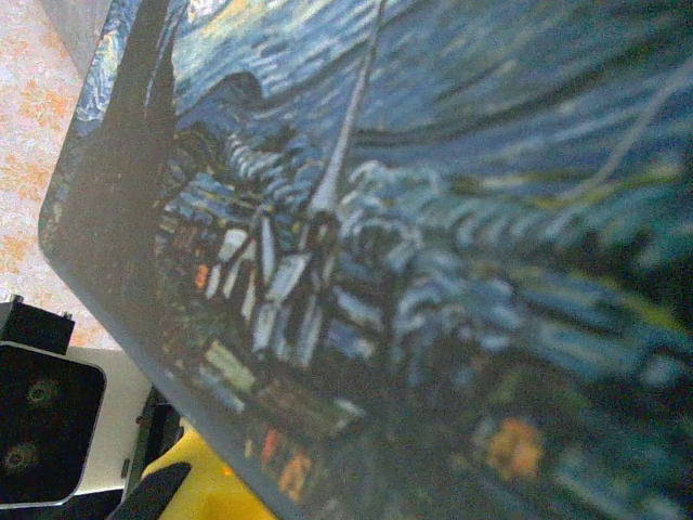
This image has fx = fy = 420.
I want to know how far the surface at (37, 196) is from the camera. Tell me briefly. Close to 53.1 centimeters.
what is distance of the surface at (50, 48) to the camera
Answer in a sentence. It's 52.4 centimeters away.
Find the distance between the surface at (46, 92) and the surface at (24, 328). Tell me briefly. About 53.7 centimeters, straight-line.
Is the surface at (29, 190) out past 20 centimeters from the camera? yes
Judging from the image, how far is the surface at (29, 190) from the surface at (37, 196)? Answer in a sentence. My estimate is 1.1 centimeters.
